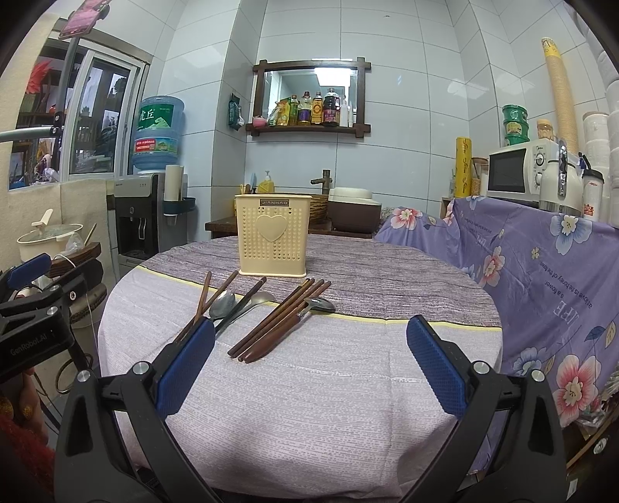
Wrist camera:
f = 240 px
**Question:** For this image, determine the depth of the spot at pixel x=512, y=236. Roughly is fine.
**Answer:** Estimated at 59 centimeters.

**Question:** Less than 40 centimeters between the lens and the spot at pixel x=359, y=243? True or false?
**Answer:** False

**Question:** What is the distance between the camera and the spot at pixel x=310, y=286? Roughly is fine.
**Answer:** About 42 centimeters from the camera.

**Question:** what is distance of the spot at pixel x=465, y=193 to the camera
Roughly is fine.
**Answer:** That's 109 centimeters.

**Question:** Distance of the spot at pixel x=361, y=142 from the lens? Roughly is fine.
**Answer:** The spot at pixel x=361, y=142 sits about 133 centimeters away.

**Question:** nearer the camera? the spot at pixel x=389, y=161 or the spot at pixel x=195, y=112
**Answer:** The spot at pixel x=195, y=112 is closer to the camera.

